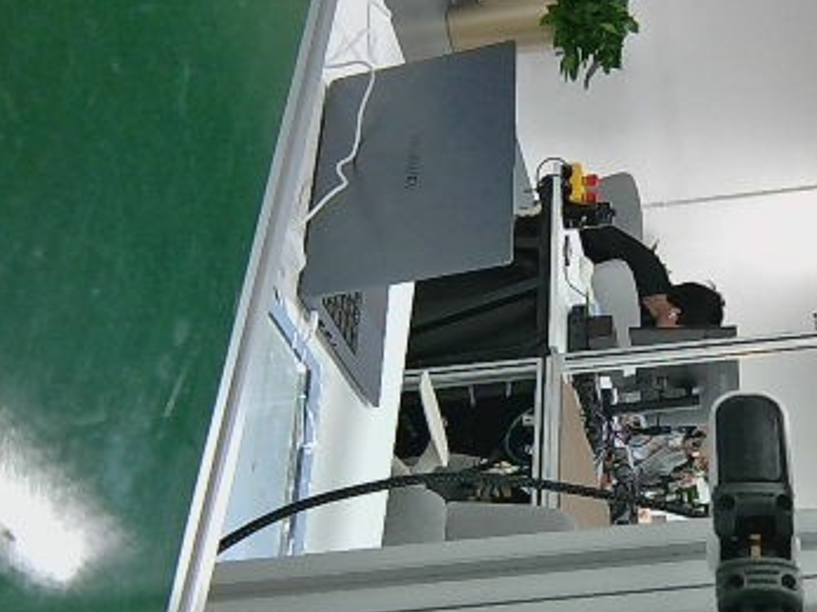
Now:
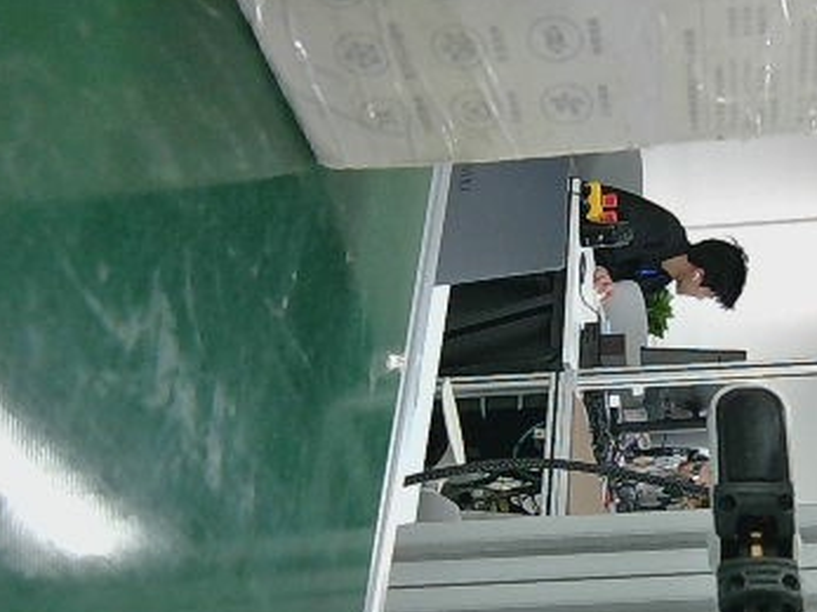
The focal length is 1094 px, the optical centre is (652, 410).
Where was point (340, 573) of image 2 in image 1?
out of view
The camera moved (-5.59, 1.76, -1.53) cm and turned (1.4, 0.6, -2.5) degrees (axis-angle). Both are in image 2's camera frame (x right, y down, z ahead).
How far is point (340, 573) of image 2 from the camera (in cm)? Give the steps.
Match in image 1: out of view, so can't triangulate
Depth by eye ≈ 27.3 cm
